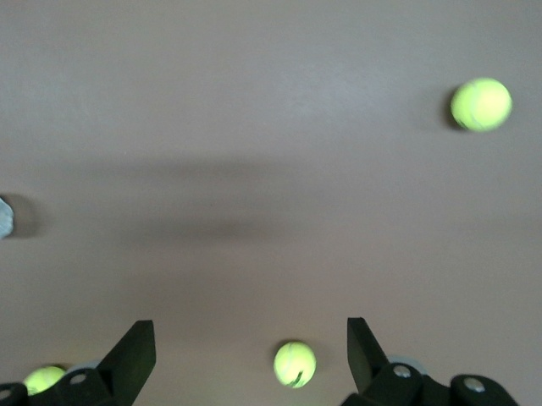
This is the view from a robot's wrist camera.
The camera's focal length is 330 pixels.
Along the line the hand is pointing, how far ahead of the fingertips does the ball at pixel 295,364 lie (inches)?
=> That'd be 13.1 in.
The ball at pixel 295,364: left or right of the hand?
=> Right.
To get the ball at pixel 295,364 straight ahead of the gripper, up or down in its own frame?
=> Go down.
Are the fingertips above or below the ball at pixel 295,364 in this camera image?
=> The fingertips appear above the ball at pixel 295,364 in the camera image.
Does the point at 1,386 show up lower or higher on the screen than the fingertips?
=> In the picture, the point at 1,386 appears lower than the fingertips.
